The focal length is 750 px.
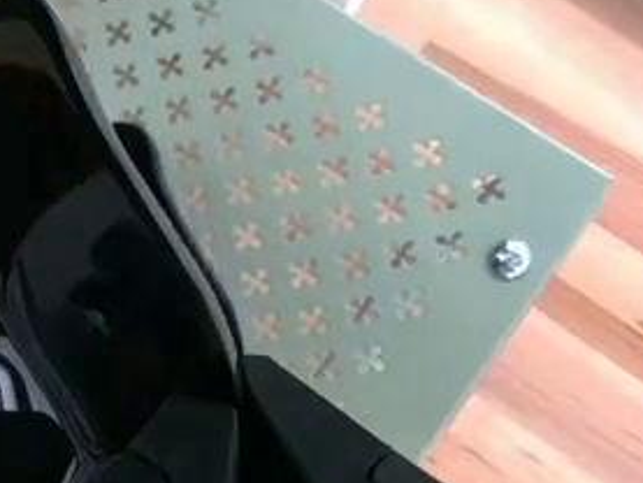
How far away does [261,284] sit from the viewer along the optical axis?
0.593ft

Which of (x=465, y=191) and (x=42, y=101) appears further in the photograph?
(x=465, y=191)

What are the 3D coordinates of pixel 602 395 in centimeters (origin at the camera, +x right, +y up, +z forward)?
(11.3, -6.4, 33.7)

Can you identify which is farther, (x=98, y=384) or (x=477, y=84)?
(x=477, y=84)

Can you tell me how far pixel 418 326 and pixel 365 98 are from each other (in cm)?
5.5

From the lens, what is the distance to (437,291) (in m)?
0.183

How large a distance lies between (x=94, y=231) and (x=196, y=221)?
7.3 cm

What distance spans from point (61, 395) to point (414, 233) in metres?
0.096

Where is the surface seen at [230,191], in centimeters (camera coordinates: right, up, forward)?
(-2.2, 1.2, 18.2)

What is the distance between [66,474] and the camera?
0.119 meters

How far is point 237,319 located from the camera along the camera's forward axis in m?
0.178

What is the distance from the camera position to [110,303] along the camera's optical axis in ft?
0.359

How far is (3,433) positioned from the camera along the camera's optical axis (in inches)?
4.77

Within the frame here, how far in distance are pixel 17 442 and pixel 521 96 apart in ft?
0.906

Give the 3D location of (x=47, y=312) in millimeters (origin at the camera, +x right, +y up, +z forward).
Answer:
(-43, -11, 113)

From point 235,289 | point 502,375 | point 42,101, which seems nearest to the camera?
point 42,101

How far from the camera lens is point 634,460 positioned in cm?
33.7

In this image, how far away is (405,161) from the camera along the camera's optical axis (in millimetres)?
184

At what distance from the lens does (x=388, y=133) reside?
184 mm

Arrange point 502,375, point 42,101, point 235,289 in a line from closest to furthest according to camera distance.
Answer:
point 42,101, point 235,289, point 502,375

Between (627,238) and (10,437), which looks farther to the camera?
(627,238)

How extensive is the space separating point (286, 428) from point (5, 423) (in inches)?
2.57

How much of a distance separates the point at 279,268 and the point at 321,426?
3.98 inches
